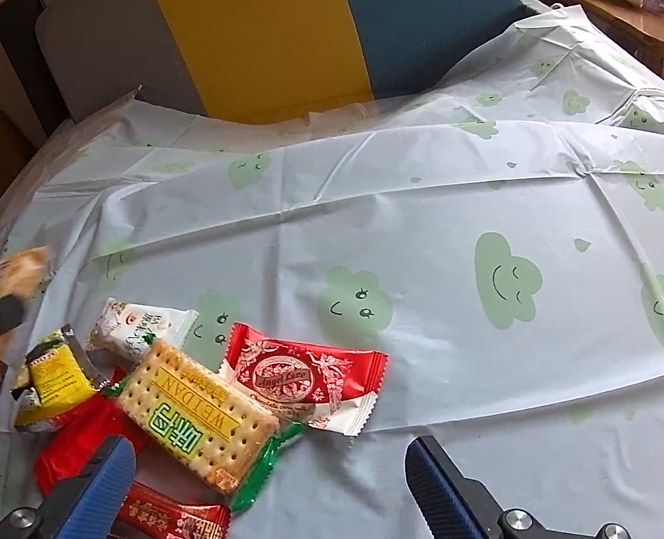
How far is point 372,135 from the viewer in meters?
0.338

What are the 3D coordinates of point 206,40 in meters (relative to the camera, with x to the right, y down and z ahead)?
(-0.243, -0.512, 0.701)

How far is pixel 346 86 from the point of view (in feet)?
2.516

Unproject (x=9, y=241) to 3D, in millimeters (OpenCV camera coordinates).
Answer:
(-436, -60, 394)

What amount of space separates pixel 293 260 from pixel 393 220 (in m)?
0.075

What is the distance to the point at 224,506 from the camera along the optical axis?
16.0cm

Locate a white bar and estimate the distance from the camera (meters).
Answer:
[141, 327], 0.236 meters

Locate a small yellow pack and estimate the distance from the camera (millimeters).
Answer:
(57,383), 192 millimeters

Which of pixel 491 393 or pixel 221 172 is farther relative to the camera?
pixel 221 172

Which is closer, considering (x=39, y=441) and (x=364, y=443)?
(x=364, y=443)

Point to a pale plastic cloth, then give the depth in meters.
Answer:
(429, 196), 0.275 meters

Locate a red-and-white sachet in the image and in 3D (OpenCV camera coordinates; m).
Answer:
(297, 377), at (-0.017, 0.056, 0.193)

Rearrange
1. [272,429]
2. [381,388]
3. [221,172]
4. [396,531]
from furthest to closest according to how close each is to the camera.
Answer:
[221,172], [381,388], [272,429], [396,531]

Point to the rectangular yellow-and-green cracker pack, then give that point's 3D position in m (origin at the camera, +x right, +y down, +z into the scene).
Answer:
(197, 415), at (-0.068, 0.074, 0.178)

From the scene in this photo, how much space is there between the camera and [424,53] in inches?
27.60

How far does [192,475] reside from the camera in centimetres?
17.9

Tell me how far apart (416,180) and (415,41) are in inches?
22.95

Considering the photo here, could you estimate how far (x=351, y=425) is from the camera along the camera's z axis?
0.178m

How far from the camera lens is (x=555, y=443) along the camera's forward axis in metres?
0.157

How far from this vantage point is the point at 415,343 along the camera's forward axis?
0.208 m

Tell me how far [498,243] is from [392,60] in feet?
2.101

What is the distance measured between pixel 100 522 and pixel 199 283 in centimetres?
21.3
